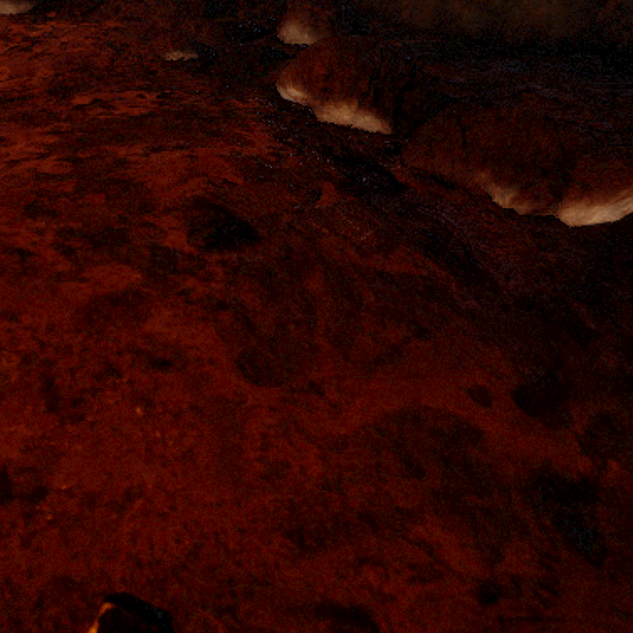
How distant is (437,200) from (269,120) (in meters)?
0.45

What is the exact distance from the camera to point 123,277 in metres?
0.68

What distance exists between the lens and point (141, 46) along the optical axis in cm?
163

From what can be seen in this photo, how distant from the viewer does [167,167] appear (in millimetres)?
911

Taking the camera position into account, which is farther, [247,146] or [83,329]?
[247,146]

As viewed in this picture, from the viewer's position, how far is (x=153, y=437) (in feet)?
1.79

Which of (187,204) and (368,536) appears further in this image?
(187,204)

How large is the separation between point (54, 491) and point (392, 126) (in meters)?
1.02

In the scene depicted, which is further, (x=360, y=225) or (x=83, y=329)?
(x=360, y=225)

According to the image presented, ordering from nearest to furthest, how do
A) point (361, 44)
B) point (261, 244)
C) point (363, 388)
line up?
point (363, 388), point (261, 244), point (361, 44)

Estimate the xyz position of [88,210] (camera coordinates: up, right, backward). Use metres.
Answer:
(0.16, -0.35, -0.78)

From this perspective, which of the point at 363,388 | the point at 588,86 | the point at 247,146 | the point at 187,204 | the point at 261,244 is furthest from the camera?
the point at 588,86

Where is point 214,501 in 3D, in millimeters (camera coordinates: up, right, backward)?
(-170, -97, -506)

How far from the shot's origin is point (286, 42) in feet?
5.87

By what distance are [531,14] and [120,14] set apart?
4.56 feet

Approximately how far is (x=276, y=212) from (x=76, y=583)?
584mm

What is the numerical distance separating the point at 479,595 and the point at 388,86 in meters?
1.04

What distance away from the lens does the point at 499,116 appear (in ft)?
3.37

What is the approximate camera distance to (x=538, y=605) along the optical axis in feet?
1.77

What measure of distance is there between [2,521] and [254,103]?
1.12 m

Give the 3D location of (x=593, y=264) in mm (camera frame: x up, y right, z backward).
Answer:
(93, 474, -955)

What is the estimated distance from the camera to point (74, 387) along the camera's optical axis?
1.86ft

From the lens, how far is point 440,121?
1118 millimetres
